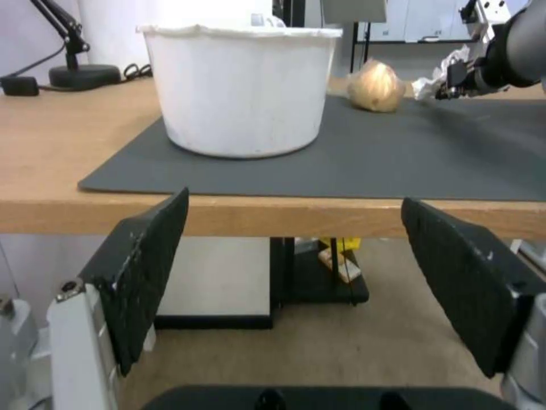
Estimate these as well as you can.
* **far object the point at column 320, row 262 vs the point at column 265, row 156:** The point at column 320, row 262.
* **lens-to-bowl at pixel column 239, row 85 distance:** 26.4 centimetres.
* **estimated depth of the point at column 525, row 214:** 24.8 centimetres.
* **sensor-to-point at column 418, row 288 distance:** 134.1 centimetres.
